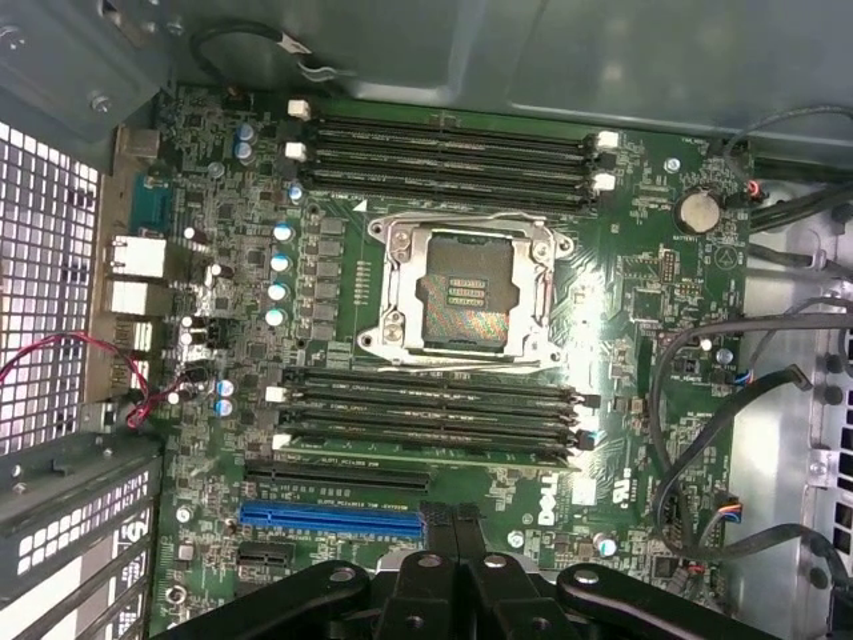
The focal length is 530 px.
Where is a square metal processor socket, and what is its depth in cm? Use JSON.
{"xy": [469, 280], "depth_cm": 26.5}
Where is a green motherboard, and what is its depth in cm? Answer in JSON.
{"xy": [365, 230], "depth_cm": 26.6}
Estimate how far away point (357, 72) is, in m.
0.246
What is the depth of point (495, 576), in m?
0.104
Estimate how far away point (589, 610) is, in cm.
9.9
